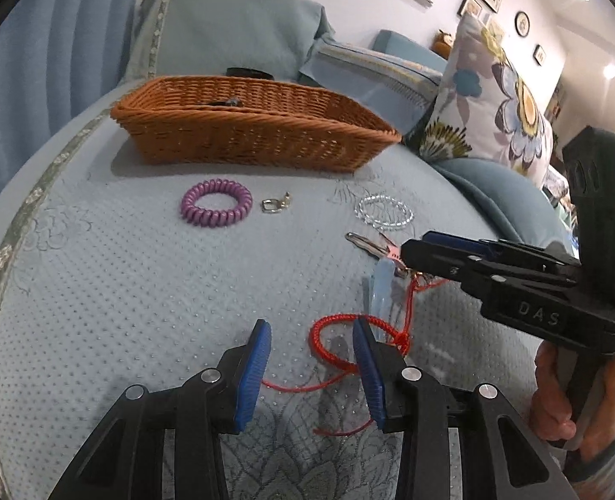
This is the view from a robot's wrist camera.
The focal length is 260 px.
Question: Which is nearest the camera out of the surface at column 305, row 84 and the surface at column 367, row 50? Tell me briefly.
Answer: The surface at column 367, row 50 sits closer.

Question: Find the distance between the surface at column 273, row 255 and the camera. Give it in cm. No need to be exact. Tell me briefly.
Answer: 17 centimetres.

Question: Order the surface at column 449, row 143 and the surface at column 142, row 211 by distance to the camera: which is closest? Tell me briefly.
Answer: The surface at column 142, row 211, I think.

Question: Estimate the distance between the camera and the surface at column 303, row 181. Give it in cm. No need to be exact. Tell me briefly.
Answer: Close to 25 centimetres.

